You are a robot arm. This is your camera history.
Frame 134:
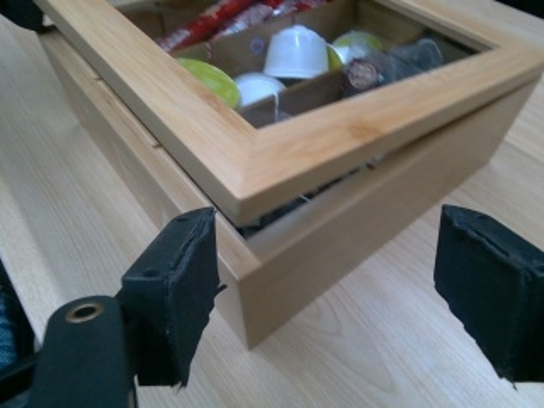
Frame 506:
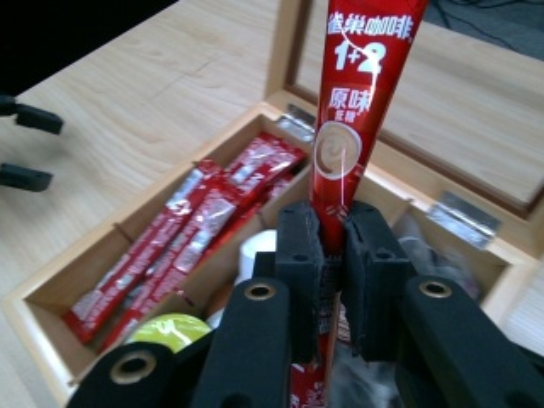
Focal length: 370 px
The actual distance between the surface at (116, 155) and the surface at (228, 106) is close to 5.1 in.
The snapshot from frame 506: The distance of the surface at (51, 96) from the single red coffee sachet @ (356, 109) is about 19.9 in.
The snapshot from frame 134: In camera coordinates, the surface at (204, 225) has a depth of 3.5 in.
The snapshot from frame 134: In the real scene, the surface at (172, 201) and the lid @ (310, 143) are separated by 2.4 in, point to point.
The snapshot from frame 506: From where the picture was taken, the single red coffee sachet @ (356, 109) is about 3.2 in away.
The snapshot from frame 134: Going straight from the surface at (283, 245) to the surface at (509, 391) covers 5.5 in.
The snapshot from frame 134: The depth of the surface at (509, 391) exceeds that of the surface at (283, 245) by 1.3 in.
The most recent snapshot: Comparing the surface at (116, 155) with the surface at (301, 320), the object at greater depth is the surface at (116, 155).
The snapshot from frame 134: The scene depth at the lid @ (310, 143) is 5.4 in.
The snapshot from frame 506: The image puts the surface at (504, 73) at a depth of 15.4 in.
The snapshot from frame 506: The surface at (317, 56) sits 11.0 in from the camera.
